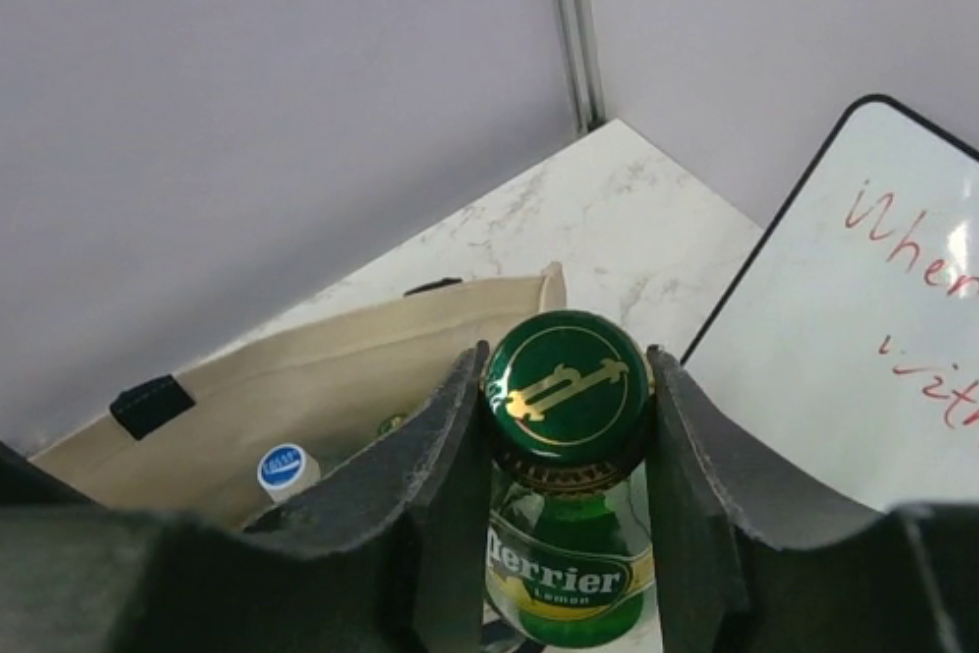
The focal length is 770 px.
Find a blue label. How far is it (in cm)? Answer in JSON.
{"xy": [282, 465], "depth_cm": 45.3}
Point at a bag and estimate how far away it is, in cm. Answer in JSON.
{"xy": [181, 441], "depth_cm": 47.5}
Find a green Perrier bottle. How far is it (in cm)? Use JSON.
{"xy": [571, 573], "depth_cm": 13.7}
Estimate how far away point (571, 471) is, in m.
0.118
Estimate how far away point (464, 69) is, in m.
0.827
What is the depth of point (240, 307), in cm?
83.8
